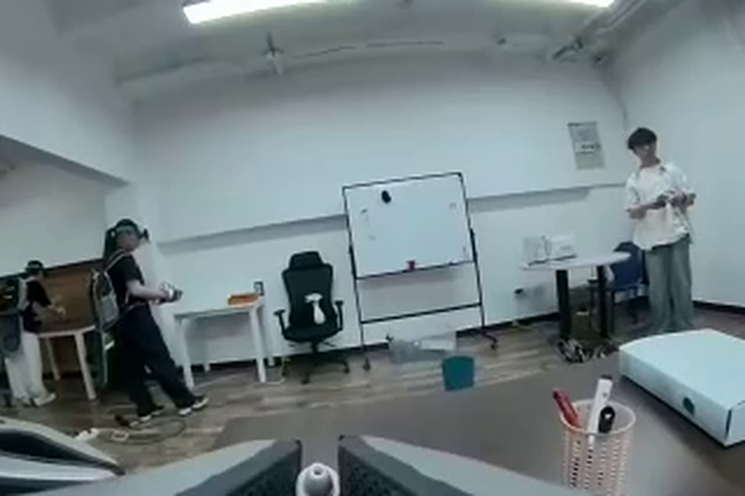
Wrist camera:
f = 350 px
- the whiteboard near (x=403, y=222) breadth (cm): 115
- proximity winner the whiteboard near (x=403, y=222) vs the pen holder near (x=594, y=457): pen holder
